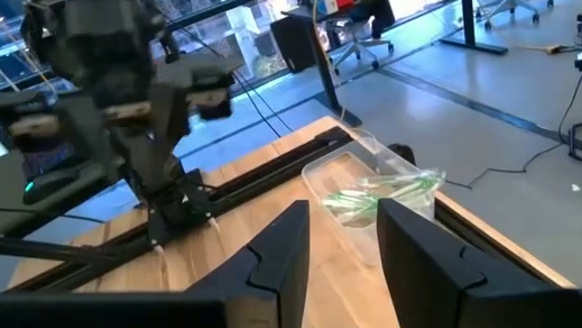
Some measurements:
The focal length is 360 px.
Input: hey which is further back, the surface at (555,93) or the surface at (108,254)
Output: the surface at (555,93)
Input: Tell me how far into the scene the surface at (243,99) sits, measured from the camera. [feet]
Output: 12.3 feet
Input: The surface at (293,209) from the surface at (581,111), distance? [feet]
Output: 7.9 feet
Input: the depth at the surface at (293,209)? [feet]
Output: 0.3 feet
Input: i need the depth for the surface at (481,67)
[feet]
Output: 8.8 feet
